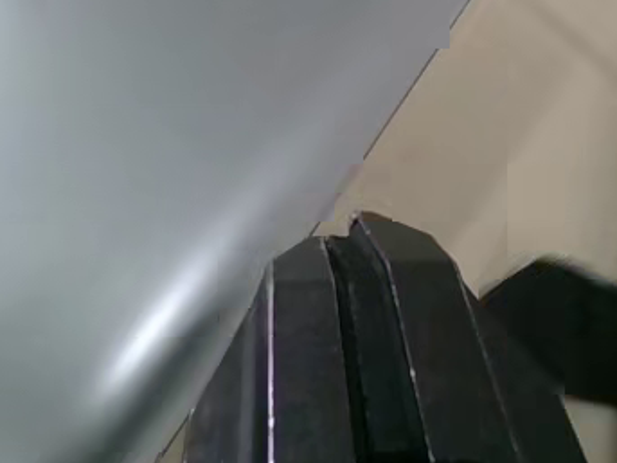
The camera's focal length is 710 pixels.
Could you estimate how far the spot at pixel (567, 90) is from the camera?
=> roughly 185 millimetres
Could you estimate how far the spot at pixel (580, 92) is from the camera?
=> roughly 188 millimetres
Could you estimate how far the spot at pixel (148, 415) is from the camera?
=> roughly 92 millimetres
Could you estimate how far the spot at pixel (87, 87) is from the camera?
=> roughly 103 millimetres
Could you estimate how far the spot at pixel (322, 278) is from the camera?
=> roughly 76 millimetres
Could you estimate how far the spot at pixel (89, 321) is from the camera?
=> roughly 93 millimetres
